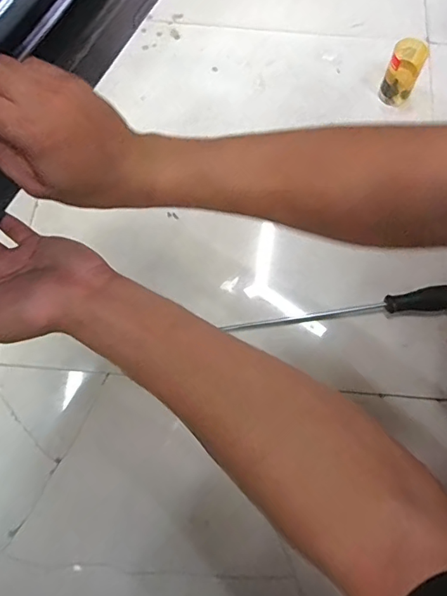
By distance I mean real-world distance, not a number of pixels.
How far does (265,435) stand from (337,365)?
0.359 meters

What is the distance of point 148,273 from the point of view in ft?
2.175

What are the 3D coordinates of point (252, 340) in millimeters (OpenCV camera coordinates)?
(41, 55, 670)

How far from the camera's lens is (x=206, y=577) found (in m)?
0.603

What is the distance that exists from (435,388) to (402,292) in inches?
5.23

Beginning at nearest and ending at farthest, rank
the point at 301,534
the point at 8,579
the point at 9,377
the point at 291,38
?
the point at 301,534 < the point at 8,579 < the point at 9,377 < the point at 291,38

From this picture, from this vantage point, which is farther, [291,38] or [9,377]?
[291,38]

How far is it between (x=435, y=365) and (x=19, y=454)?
1.773 feet

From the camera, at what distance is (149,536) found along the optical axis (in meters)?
0.619

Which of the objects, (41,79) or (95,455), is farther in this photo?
(95,455)

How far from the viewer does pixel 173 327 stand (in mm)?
355

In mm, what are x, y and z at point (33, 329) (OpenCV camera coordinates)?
(-130, 20, 351)

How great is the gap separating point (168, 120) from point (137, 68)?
111mm

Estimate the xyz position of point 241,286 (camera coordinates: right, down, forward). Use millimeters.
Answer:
(26, -18, 675)

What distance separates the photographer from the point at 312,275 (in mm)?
666

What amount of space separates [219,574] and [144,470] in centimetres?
14.7

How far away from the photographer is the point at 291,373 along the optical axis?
13.38 inches

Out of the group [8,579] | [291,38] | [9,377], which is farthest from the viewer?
[291,38]

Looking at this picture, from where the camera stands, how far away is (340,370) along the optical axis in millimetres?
653

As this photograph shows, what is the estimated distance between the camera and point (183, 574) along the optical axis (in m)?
0.606

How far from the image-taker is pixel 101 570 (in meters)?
0.610

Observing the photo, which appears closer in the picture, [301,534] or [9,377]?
[301,534]

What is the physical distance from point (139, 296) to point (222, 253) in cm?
32.0
